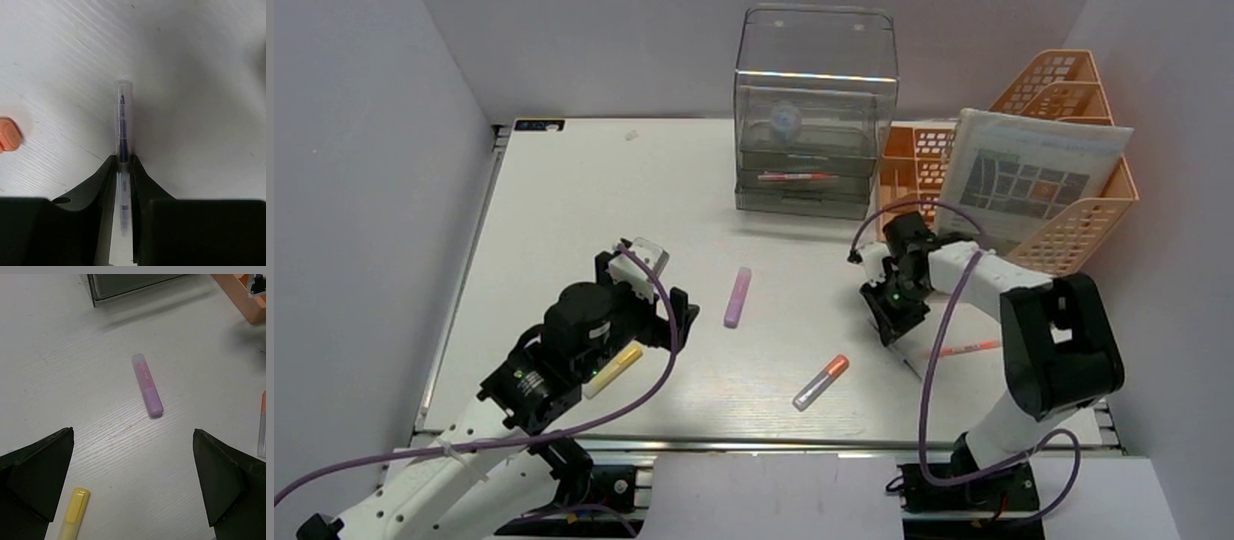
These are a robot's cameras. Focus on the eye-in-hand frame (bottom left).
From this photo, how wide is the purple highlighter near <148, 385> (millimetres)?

23mm

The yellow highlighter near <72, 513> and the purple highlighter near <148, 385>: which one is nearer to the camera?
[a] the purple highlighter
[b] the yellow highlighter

b

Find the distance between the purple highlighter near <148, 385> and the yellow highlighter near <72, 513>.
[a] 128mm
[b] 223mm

b

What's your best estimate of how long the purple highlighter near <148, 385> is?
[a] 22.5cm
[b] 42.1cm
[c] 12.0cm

c

